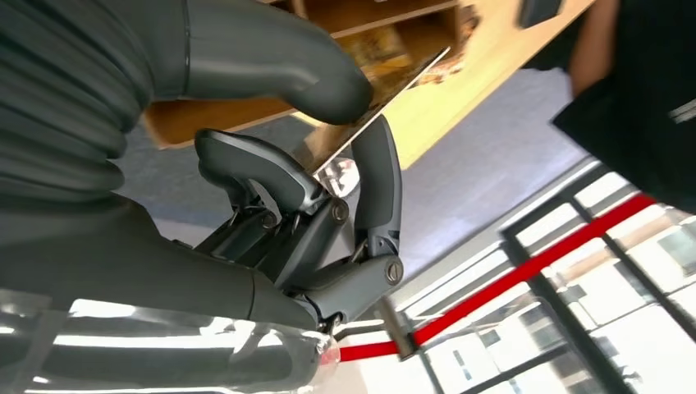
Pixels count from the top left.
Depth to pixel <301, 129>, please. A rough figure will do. It's 134 cm away.
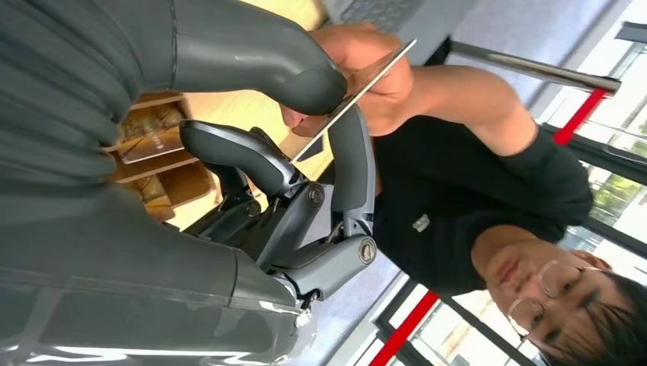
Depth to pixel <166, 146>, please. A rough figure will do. It's 22 cm away.
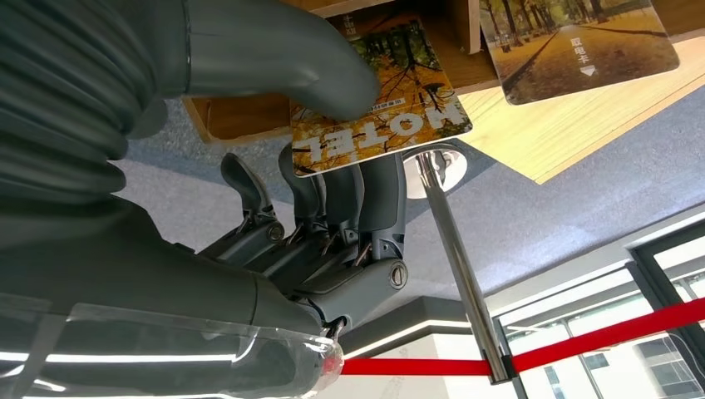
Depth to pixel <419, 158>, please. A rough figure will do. It's 142 cm away.
